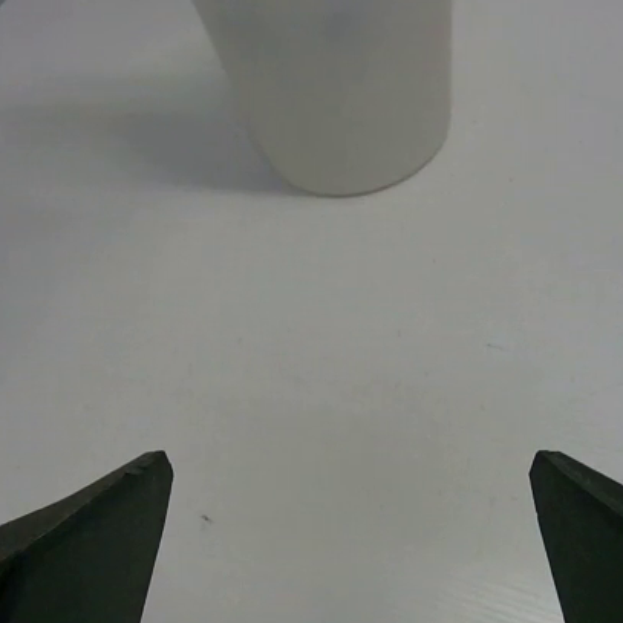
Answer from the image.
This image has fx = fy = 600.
> In gripper-forward terms, how far away is the bin at (334, 92) from the tips in cm? Just the number.
31.3
> What side-to-side motion aligns the claw with the bin at (334, 92) in cm? Just the number. Count left as positive.
1.0
